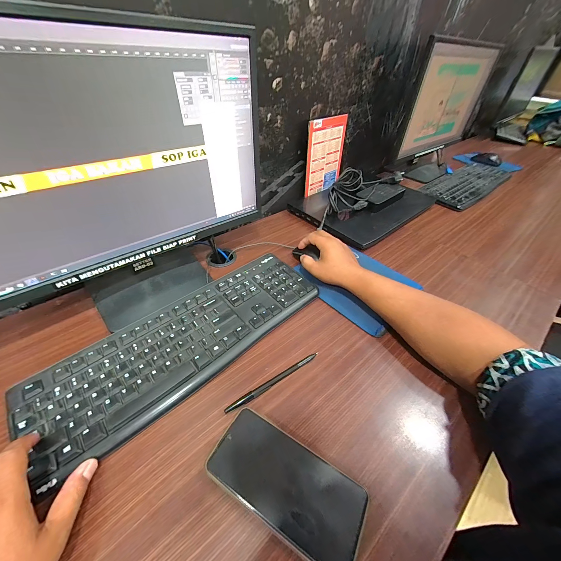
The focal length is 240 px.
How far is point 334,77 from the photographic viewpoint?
600 mm

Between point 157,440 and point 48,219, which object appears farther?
point 48,219

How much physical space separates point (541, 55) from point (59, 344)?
284.1 centimetres

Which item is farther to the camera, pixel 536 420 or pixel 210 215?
pixel 210 215

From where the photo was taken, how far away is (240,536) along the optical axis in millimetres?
236

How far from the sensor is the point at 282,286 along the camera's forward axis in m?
0.45

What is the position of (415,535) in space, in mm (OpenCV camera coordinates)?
(133, 251, 240)

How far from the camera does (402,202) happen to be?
0.66 meters

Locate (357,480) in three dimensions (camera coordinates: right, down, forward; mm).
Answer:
(86, 221, 269)

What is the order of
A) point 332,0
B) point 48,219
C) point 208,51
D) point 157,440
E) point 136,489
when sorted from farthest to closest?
point 332,0 > point 48,219 > point 208,51 > point 157,440 > point 136,489

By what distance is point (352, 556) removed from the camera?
8.73 inches

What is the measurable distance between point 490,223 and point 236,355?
2.575ft

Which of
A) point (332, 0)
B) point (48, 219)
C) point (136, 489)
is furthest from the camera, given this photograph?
point (332, 0)

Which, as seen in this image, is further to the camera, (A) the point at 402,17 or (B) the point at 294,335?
(A) the point at 402,17

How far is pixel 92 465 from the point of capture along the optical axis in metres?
0.26

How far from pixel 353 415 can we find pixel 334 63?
737mm

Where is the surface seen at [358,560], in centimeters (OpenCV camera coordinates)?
(7.1, 25.6, 22.3)

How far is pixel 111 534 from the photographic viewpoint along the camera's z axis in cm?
23.5

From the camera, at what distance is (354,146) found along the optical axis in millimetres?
834

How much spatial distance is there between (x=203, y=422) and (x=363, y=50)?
2.832 ft

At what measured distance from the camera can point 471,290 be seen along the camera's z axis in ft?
1.64

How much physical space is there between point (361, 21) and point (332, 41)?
0.309 feet

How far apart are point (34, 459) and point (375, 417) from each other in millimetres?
393
